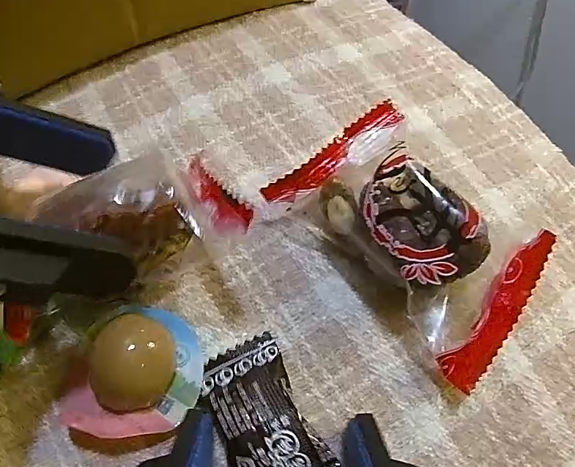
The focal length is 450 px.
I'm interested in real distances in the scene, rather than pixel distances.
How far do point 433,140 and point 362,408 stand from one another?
0.365 feet

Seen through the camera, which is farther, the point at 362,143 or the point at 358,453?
the point at 362,143

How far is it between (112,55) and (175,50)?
0.03m

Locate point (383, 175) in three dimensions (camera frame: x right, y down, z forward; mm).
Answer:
(28, -17, 128)

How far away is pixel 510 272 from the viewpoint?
124 millimetres

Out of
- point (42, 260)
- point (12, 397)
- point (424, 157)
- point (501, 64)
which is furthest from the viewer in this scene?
point (501, 64)

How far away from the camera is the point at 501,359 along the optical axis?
131 millimetres

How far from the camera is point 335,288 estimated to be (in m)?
0.14

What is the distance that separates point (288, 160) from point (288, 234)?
3.2 cm

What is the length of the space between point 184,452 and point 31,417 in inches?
2.50

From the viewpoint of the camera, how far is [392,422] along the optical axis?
121mm

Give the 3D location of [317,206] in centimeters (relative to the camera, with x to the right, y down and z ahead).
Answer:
(1.0, -0.9, 14.5)

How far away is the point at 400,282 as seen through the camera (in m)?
0.13

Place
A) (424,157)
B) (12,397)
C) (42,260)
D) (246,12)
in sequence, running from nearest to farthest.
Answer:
1. (42,260)
2. (12,397)
3. (424,157)
4. (246,12)

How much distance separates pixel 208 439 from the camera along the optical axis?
0.11m

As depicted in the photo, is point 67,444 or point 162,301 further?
point 162,301

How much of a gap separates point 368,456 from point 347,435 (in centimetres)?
2.1

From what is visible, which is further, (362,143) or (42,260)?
(362,143)

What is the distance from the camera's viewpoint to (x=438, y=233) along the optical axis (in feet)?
0.39

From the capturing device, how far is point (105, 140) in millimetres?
134

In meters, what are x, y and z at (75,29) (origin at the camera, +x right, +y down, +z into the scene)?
(-0.092, -0.095, 0.171)

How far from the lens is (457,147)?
0.577ft

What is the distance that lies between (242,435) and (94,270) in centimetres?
6.0
